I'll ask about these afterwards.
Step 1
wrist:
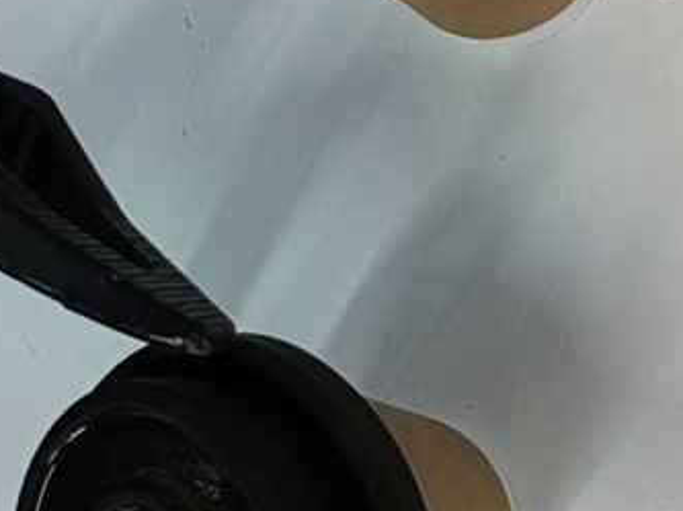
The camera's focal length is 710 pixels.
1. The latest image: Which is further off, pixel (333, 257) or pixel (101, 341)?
pixel (101, 341)
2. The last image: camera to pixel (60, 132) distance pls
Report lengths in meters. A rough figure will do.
0.13 m
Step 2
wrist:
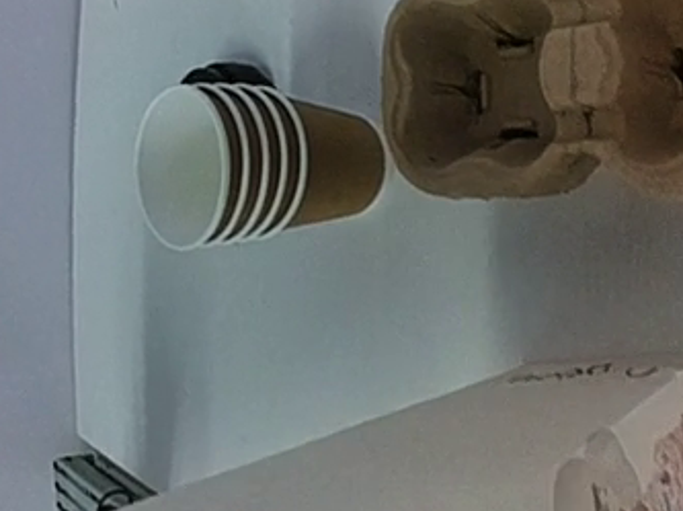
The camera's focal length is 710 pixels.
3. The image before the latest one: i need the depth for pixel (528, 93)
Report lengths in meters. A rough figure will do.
0.20 m
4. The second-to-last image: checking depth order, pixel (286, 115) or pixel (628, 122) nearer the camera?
pixel (628, 122)
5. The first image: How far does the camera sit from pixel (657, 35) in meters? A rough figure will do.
0.18 m
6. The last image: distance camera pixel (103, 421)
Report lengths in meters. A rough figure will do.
0.76 m
